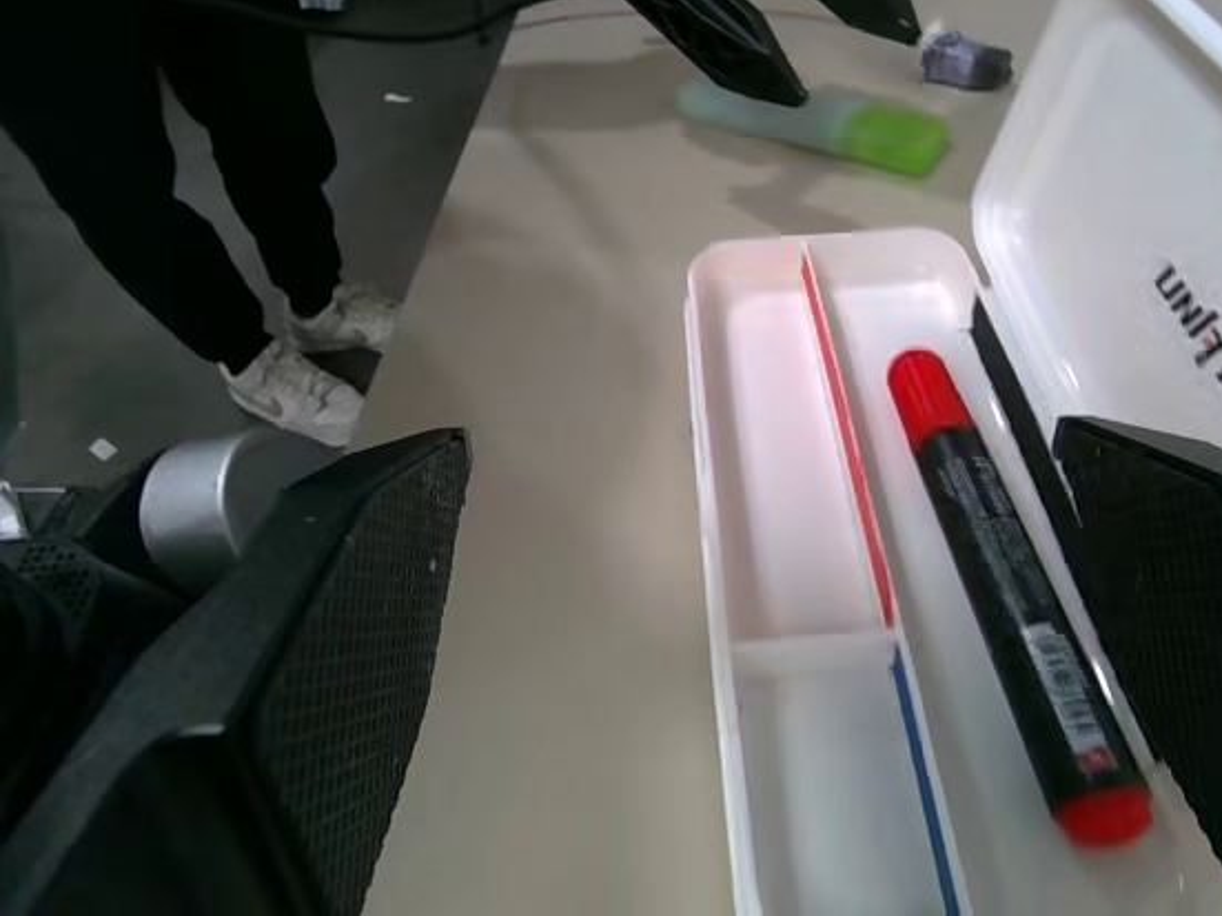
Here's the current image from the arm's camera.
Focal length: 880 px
Determine the length of the marker @ (x=1087, y=772). (in millimetres) Reply in plain English. Answer: 108 mm, roughly.
Looking at this photo, is the marker @ (x=1087, y=772) or the green highlighter @ (x=899, y=140) farther from where the picture was taken? Reply in plain English. Answer: Looks like the green highlighter.
how wide the marker @ (x=1087, y=772) is? (in millimetres) Reply in plain English. Answer: Roughly 15 mm.
